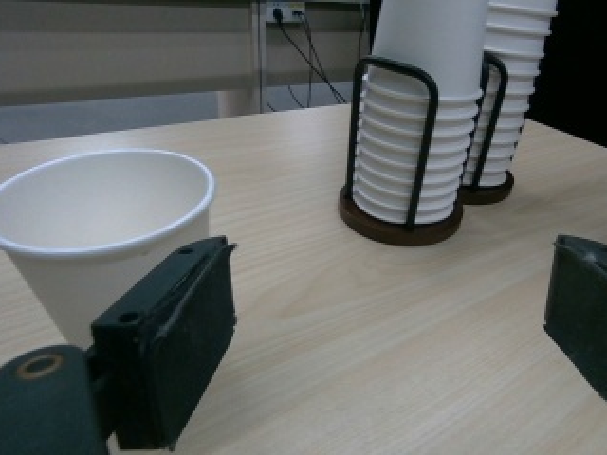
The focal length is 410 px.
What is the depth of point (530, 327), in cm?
25.6
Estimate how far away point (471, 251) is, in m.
0.318
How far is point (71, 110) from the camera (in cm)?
140.6
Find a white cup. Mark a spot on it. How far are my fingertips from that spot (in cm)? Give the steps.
Where the fingertips would meet: at (394, 255), depth ~ 11.4 cm
White cup: at (91, 215), depth ~ 20.2 cm
Forward = object depth - fingertip depth = 20.2 - 11.4 = 8.8 cm
Right of the fingertips ~ -14.1 cm
Down from the fingertips ~ -1.4 cm
Straight-line distance = sqrt(forward**2 + right**2 + down**2) = sqrt(8.8**2 + (-14.1)**2 + (-1.4)**2) = 16.7 cm
